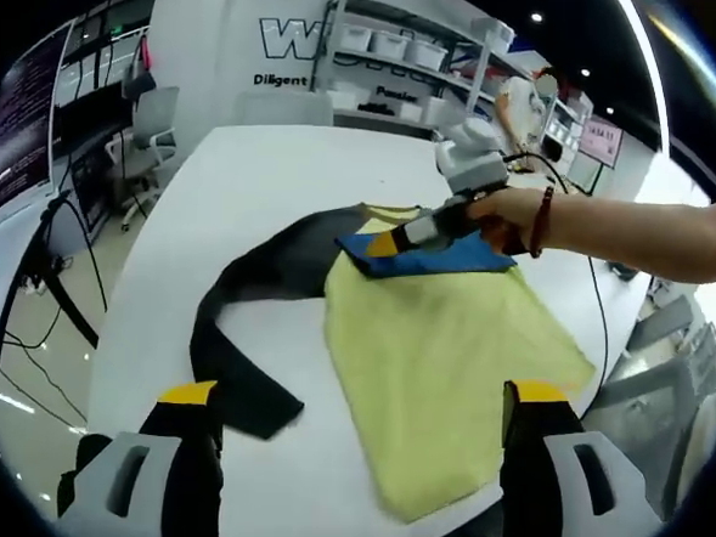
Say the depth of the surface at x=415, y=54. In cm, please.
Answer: Estimated at 160.2 cm.
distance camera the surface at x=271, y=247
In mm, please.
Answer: Roughly 289 mm from the viewpoint.
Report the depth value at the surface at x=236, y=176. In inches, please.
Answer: 18.7 in.
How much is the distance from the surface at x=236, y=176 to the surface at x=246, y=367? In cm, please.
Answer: 42.5 cm or so.
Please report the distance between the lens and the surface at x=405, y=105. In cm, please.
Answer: It's roughly 208.6 cm from the lens.
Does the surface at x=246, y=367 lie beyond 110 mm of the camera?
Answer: Yes
